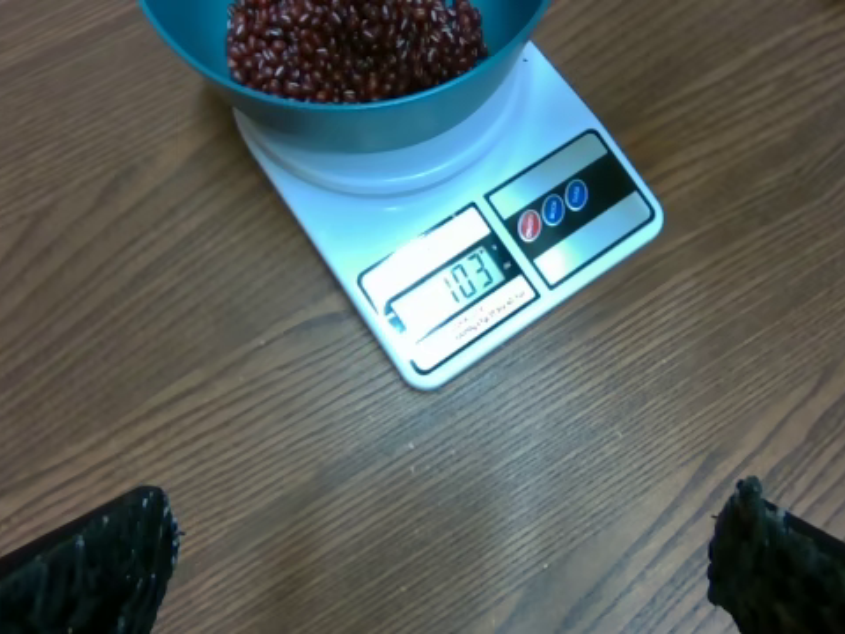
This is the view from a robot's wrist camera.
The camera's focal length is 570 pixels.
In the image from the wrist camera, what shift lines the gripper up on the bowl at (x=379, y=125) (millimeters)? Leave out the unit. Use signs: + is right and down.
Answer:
(-28, -43)
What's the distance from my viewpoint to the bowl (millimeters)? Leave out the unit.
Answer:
213
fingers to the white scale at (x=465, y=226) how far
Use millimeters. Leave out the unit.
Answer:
192
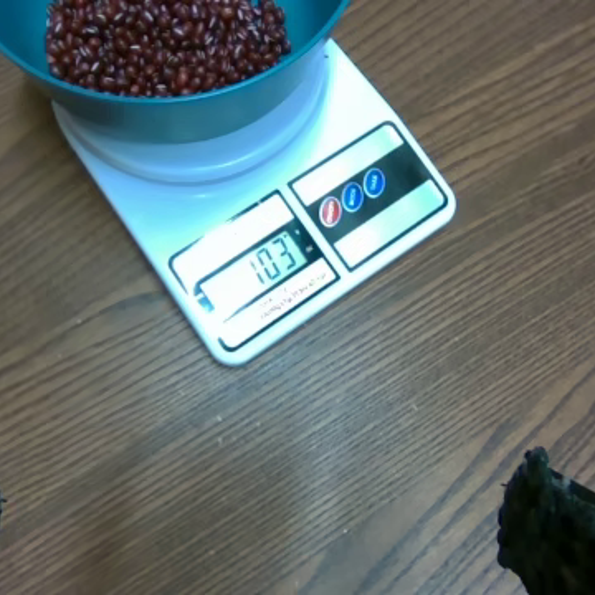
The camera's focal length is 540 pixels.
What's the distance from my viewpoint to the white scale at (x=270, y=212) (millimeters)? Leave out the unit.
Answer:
271
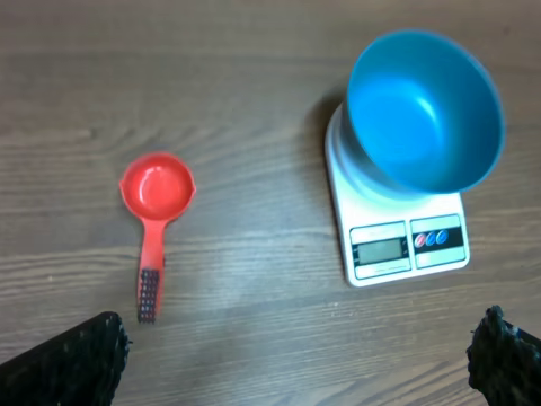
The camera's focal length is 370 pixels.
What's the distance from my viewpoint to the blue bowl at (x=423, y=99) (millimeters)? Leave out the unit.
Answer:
416
